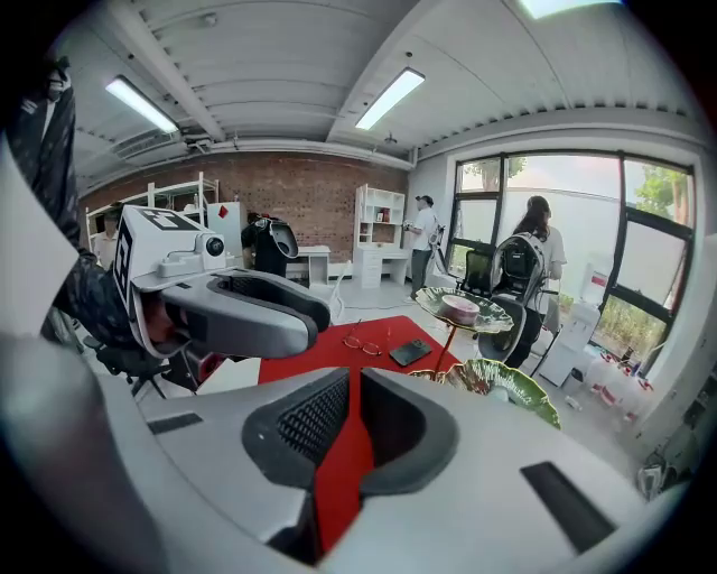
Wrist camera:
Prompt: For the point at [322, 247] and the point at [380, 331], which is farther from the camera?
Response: The point at [322, 247].

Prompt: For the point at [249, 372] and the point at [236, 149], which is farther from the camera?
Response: The point at [236, 149].

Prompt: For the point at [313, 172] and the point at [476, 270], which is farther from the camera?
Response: The point at [313, 172].

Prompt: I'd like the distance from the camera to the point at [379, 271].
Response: 3.35 metres.

